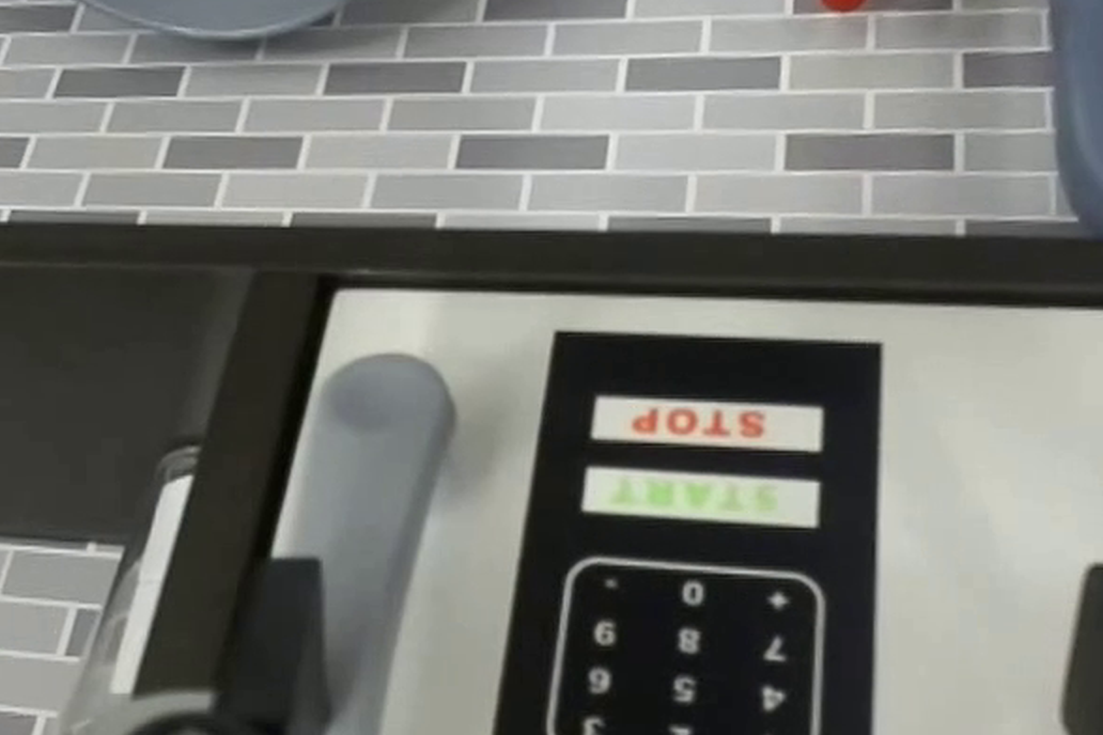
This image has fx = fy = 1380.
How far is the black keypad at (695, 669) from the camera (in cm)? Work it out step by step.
True size ≈ 3.5 cm
Endpoints: (556, 658), (820, 680)
Size in pixels = sqrt((820 - 556)^2 + (680 - 658)^2) = 265 px
Distance from the camera = focal length * true size / size in pixels = 1380 * 3.5 / 265 = 18.2 cm
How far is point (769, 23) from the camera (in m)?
0.397
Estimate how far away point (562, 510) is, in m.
0.197
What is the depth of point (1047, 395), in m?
0.191
